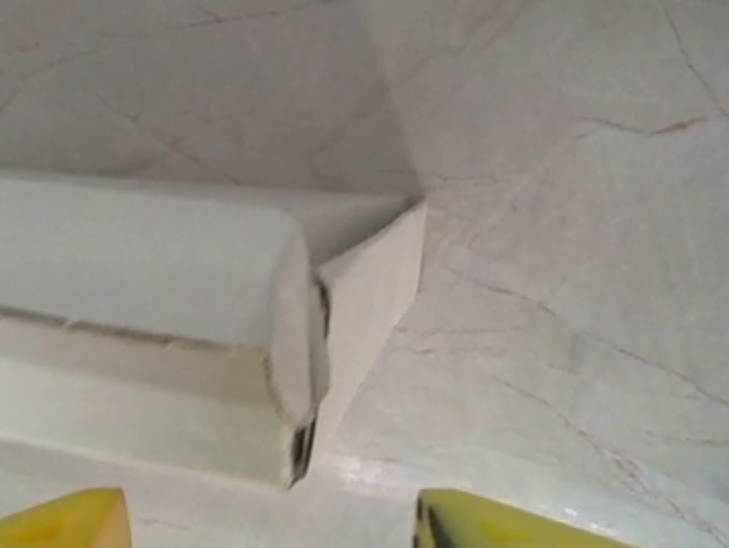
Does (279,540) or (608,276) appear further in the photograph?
(279,540)

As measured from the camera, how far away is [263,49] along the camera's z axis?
222mm

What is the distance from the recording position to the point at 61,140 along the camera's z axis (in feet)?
0.780

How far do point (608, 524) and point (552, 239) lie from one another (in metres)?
0.081

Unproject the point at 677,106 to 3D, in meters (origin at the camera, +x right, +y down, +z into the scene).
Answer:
(0.078, -0.042, 0.208)

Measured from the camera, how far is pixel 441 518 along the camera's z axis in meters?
0.084

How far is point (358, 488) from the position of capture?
0.795 ft

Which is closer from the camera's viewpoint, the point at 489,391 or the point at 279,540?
the point at 489,391

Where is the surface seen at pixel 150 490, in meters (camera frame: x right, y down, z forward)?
(-0.070, 0.070, 0.255)

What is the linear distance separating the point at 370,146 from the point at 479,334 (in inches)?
2.37

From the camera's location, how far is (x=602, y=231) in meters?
0.217

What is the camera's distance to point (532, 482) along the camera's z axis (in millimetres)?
233

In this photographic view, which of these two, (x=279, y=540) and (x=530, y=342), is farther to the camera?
(x=279, y=540)

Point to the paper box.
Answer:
(27,278)

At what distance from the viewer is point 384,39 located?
0.216 meters

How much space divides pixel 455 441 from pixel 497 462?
0.013m

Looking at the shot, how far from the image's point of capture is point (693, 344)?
218 millimetres

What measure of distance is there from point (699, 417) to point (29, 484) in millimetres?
209
